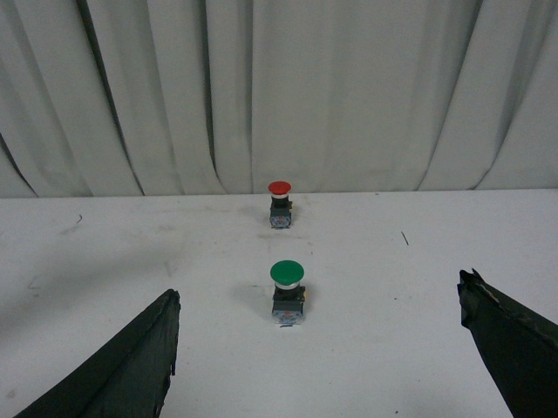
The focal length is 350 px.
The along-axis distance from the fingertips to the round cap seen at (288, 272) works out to 9.2 in.
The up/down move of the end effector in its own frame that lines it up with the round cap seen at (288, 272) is 7.3 in down.
